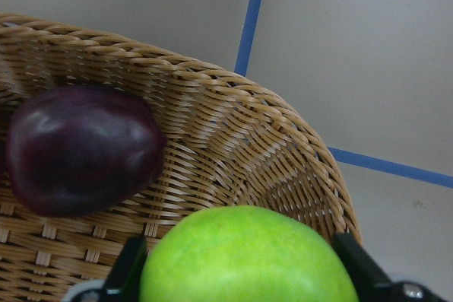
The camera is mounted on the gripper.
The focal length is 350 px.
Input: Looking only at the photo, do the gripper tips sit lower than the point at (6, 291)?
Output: no
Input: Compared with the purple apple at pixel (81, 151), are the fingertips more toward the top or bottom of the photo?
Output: bottom
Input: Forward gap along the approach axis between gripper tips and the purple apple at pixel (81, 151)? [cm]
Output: 3.2
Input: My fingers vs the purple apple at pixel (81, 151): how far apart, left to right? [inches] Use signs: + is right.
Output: -3.2
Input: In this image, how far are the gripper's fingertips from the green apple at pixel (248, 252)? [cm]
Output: 3.7
